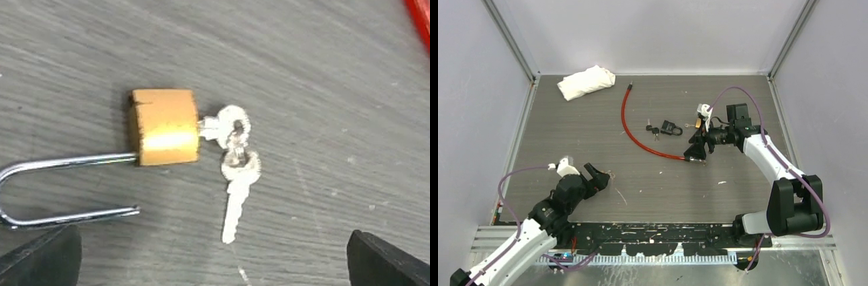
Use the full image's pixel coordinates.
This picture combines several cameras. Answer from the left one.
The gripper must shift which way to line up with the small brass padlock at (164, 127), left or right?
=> Left for the small brass padlock at (164, 127).
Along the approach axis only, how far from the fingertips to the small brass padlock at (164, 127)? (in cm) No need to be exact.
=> About 5 centimeters, forward only.
